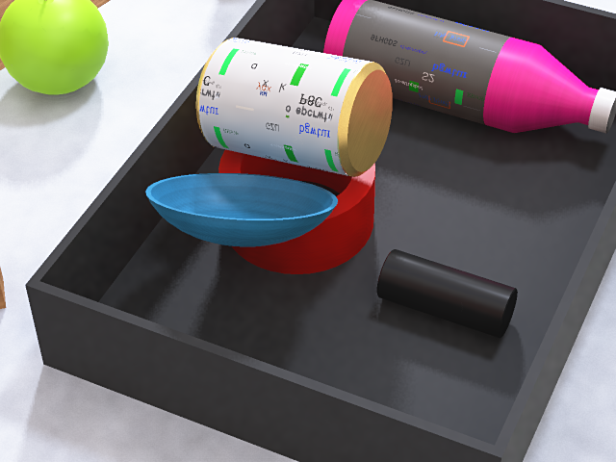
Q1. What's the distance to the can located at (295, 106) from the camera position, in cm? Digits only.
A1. 88.8

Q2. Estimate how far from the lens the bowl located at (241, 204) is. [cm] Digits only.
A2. 92.6

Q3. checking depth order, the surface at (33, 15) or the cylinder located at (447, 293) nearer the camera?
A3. cylinder located at (447, 293)

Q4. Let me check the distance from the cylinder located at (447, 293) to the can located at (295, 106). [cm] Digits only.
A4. 15.1

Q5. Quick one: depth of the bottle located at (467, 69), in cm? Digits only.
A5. 101.0

